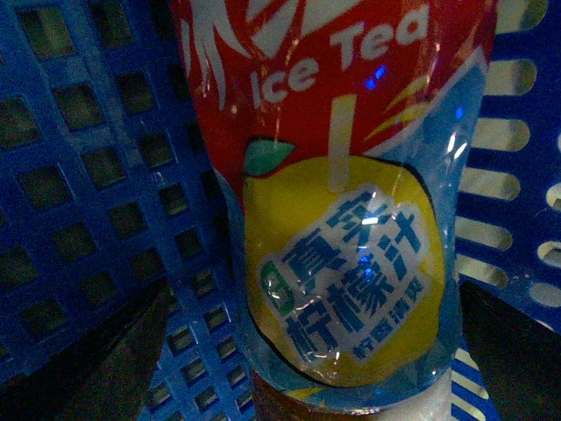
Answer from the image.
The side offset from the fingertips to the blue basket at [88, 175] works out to 2.1 in to the left.
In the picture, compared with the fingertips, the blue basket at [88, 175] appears higher.
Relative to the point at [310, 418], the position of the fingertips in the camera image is higher.
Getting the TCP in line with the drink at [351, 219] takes 0.2 in to the right and 1.4 in up.
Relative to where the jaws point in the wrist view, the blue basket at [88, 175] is 1.4 in up.
